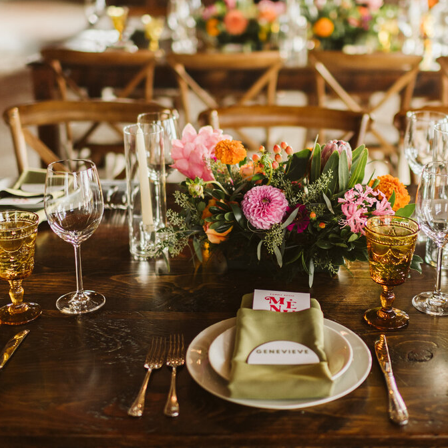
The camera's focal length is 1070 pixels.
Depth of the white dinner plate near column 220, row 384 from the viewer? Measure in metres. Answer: 1.444
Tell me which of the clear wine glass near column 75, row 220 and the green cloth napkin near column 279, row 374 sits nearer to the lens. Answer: green cloth napkin
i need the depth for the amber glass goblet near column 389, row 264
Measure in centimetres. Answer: 158.8
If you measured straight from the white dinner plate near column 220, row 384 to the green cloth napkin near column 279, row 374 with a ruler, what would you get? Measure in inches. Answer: 3.2
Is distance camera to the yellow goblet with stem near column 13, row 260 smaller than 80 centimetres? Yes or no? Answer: No
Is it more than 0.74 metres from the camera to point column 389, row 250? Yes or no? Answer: Yes
